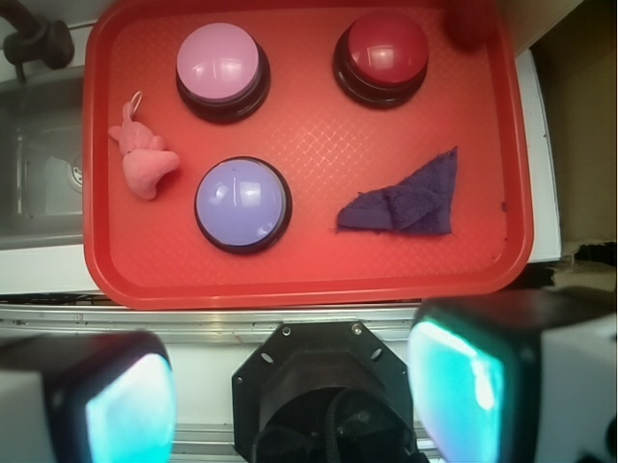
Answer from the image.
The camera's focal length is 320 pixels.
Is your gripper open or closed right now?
Open
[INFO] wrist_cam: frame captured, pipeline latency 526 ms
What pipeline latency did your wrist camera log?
526 ms
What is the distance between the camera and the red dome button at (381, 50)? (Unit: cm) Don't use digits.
Twenty-seven centimetres
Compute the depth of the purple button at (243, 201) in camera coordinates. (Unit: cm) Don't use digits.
Twenty-six centimetres
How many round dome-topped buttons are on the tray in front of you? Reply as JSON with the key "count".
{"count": 3}
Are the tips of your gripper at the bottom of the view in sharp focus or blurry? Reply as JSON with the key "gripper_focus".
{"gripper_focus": "blurry"}
